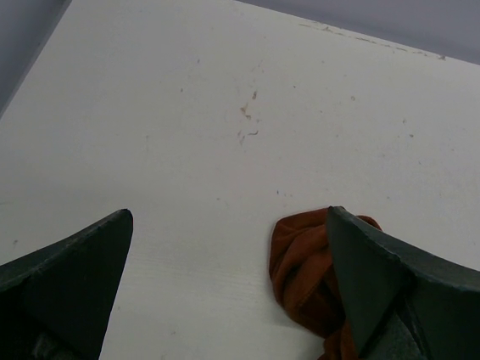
From the tips of the fingers, how far forward along the approach axis is the brown towel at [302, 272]? No need to be exact.
59 mm
can u tell if the brown towel is left or right of gripper
right
